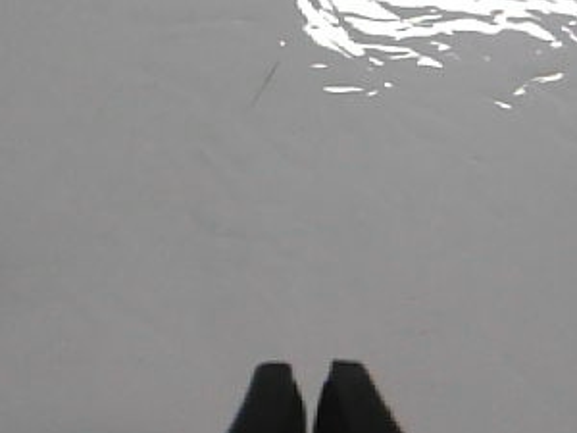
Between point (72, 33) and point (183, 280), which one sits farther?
point (72, 33)

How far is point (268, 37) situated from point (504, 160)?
82mm

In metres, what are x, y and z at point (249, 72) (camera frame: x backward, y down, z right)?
(-0.289, -0.044, -0.012)

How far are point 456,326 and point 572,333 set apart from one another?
1.27 inches

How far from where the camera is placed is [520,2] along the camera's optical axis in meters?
0.29

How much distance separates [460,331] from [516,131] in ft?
0.21

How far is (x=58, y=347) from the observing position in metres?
0.27

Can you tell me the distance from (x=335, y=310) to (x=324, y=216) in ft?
0.09

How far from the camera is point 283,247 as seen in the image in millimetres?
275

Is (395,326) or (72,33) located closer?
(395,326)

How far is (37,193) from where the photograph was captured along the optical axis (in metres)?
0.28

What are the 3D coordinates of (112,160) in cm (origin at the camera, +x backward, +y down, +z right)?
(-28.2, -1.7, -5.2)

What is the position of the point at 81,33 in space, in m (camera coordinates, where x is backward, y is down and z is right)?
(-0.293, -0.057, -0.064)

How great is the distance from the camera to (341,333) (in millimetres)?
268

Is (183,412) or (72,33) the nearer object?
(183,412)

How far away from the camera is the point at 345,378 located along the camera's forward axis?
0.11 m

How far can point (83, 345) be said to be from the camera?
26.8 cm

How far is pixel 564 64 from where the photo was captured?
0.947 feet

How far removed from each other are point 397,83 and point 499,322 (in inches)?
3.05

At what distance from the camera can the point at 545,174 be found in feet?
0.92

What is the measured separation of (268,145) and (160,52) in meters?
0.04
